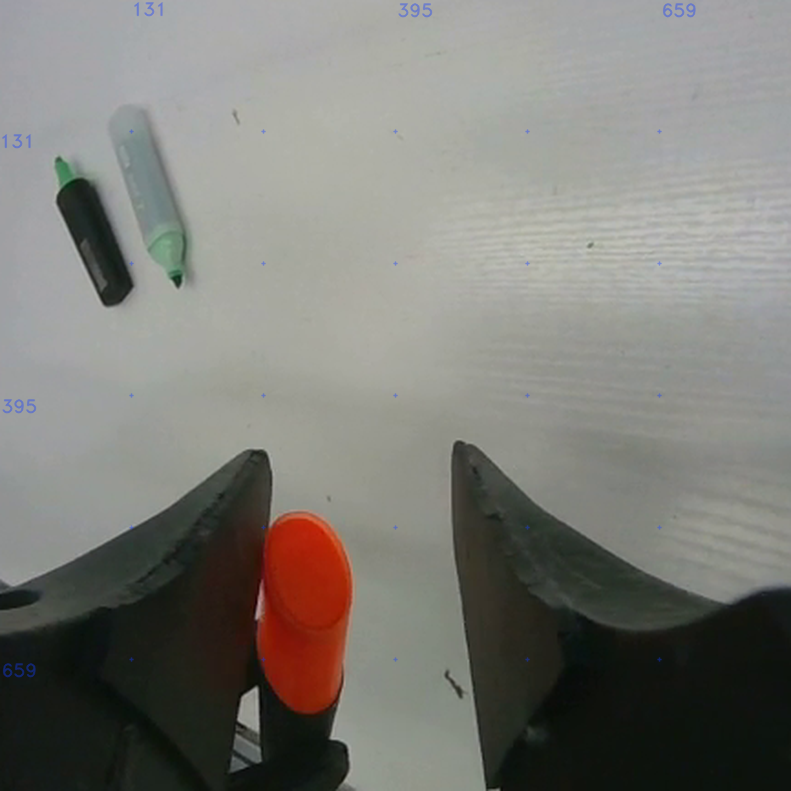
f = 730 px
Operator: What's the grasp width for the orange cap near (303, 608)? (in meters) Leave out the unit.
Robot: 0.017
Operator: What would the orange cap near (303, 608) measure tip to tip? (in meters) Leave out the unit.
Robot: 0.039
